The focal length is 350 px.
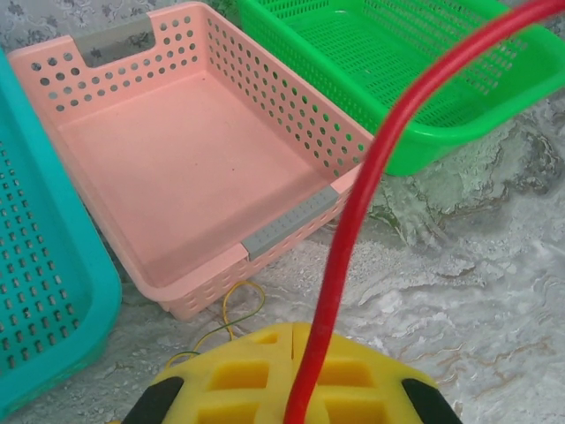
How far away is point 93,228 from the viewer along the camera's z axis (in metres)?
0.194

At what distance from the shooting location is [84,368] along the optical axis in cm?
24.8

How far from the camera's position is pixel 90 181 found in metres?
0.335

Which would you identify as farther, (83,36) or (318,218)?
(83,36)

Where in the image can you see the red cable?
[353,230]

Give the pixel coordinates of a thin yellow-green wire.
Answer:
(231, 309)

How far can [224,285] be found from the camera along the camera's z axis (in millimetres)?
268

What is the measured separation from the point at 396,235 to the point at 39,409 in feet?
1.019

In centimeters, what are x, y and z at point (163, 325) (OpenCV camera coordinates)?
(-9.6, 8.8, 26.9)

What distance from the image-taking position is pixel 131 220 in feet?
1.035

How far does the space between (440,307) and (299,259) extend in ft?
0.415

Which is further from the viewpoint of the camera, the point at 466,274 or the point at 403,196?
the point at 403,196

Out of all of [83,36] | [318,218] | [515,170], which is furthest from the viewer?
[515,170]

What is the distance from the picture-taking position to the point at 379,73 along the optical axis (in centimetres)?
46.7

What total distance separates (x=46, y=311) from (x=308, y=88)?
0.928 feet

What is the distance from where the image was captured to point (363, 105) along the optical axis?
0.291 metres

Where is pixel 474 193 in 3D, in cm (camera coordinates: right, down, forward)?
(20.0, -2.1, 36.8)

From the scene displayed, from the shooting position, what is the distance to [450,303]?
296mm

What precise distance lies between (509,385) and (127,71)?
0.468 meters
